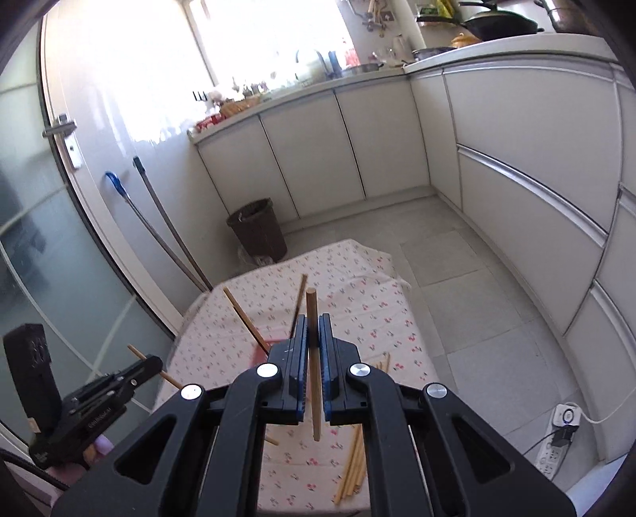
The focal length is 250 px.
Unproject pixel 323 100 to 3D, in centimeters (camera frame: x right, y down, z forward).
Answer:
(4.8, -80.4, 102.1)

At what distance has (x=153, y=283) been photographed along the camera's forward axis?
2.004 ft

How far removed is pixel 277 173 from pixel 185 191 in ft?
1.641

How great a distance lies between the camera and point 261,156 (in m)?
1.200

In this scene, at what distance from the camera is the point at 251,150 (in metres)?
1.182

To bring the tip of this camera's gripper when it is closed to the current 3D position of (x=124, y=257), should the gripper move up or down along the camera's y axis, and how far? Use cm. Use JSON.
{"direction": "up", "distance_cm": 5.3}

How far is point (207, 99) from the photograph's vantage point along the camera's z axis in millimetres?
1330

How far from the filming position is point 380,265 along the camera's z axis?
65.7 centimetres

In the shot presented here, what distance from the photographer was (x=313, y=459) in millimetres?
287

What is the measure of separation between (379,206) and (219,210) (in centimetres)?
92.6

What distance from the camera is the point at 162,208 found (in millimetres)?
731

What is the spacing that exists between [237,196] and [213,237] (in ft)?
0.990

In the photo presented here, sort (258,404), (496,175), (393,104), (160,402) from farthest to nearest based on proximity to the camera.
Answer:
(393,104)
(496,175)
(160,402)
(258,404)

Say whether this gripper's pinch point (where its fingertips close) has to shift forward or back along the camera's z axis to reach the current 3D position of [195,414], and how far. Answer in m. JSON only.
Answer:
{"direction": "back", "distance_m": 0.077}

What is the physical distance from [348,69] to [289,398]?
1.522 meters

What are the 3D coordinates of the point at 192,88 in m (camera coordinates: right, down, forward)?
(-0.798, -1.150, 1.161)

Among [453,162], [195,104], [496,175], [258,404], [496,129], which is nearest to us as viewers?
[258,404]

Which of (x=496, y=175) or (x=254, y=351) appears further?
(x=496, y=175)

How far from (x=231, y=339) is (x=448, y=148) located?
1092mm

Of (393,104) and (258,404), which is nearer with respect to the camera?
(258,404)

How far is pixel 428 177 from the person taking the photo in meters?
1.239

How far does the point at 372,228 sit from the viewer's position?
1256 mm

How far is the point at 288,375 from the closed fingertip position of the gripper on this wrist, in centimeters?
5.2

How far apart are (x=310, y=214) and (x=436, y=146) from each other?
0.797 metres

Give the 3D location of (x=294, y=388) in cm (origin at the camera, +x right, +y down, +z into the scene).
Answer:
(-0.6, 4.0, 7.2)

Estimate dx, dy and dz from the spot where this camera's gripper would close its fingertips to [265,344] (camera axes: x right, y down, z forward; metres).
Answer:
(-0.082, 0.101, 0.262)

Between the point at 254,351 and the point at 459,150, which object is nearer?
the point at 254,351
